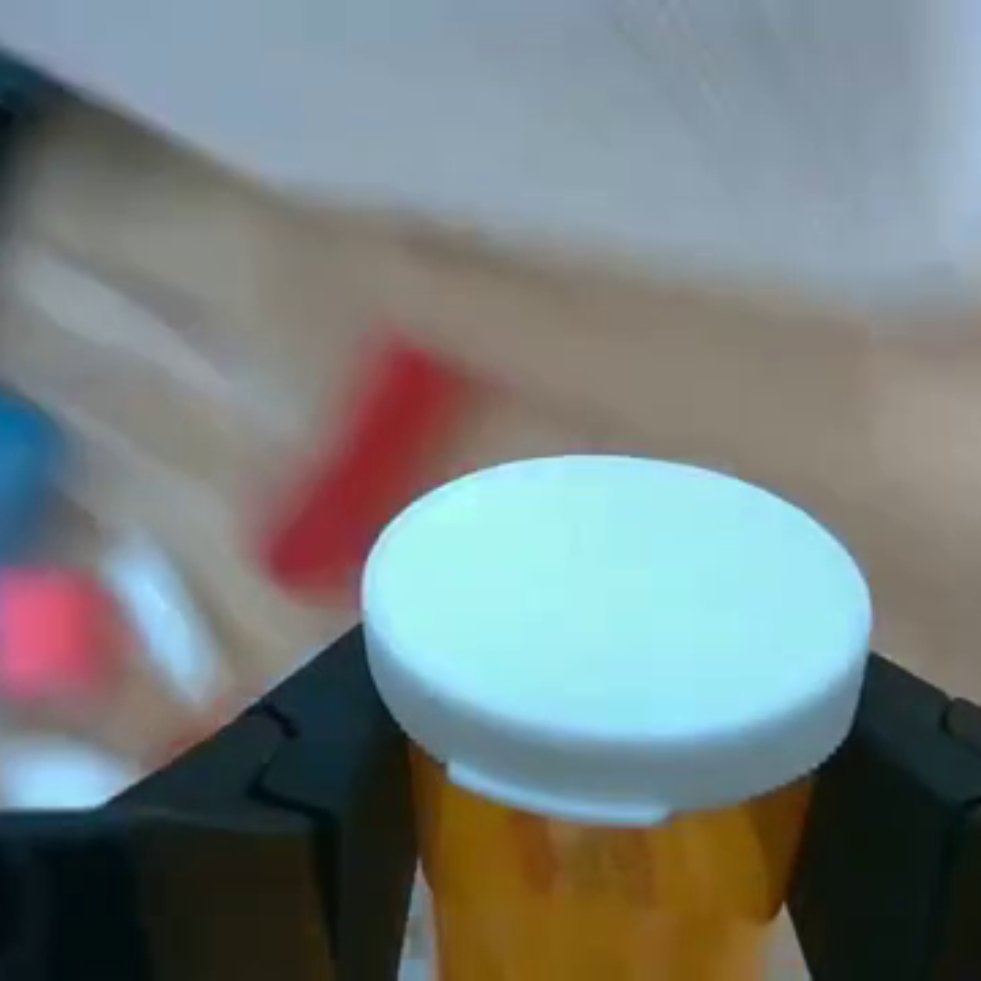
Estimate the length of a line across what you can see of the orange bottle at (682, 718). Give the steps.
Actual size ≈ 3.6 cm
Endpoints: (396, 718), (851, 718)
Size in pixels = 851 - 396 = 455 px
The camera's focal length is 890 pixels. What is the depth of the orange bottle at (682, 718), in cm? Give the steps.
Depth = focal length * actual size / size in pixels = 890 * 3.6 / 455 = 7.0 cm
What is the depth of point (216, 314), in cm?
45.5
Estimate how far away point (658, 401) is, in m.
0.318
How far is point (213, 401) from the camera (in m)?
0.443
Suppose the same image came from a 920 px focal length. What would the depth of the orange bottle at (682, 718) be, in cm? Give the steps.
Depth = focal length * actual size / size in pixels = 920 * 3.6 / 455 = 7.3 cm
